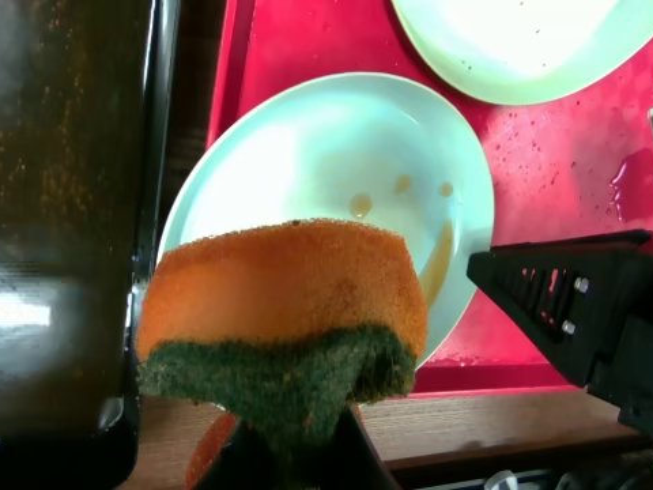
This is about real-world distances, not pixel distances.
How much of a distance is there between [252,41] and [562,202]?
0.723 feet

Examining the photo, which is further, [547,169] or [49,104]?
[547,169]

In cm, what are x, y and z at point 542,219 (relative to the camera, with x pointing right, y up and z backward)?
(13.9, 1.6, -29.3)

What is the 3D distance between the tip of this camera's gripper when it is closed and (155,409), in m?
0.183

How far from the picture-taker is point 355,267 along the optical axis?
7.3 centimetres

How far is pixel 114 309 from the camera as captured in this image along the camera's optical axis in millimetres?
212

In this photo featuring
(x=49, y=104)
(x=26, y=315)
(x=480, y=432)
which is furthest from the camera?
(x=480, y=432)

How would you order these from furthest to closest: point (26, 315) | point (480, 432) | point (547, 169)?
point (480, 432) > point (547, 169) > point (26, 315)

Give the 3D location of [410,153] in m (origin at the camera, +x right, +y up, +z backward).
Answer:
(0.044, 0.048, -0.235)

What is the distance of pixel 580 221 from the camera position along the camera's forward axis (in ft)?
1.004

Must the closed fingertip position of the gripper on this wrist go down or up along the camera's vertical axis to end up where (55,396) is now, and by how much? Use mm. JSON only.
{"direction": "down", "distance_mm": 44}

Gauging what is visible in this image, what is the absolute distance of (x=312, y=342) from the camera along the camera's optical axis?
0.215 ft

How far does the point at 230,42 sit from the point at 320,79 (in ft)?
0.135

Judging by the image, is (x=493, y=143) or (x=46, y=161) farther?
(x=493, y=143)

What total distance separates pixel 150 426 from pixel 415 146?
0.704ft

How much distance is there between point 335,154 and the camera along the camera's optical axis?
0.721 feet

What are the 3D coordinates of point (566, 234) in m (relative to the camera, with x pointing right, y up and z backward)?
(0.162, 0.007, -0.307)

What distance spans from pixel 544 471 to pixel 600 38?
34.7 centimetres

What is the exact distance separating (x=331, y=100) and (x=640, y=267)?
5.68 inches

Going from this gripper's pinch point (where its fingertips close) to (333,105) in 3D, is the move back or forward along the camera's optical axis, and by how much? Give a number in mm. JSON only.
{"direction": "forward", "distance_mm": 108}

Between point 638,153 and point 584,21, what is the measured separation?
0.108m

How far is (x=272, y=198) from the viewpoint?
0.213 m

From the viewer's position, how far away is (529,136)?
26.5cm

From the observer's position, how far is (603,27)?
24.3 cm

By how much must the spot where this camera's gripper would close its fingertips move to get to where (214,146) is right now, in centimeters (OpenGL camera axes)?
(-4.0, 7.5, -8.5)

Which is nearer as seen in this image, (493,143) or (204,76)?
(204,76)

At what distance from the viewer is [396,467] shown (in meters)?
0.337
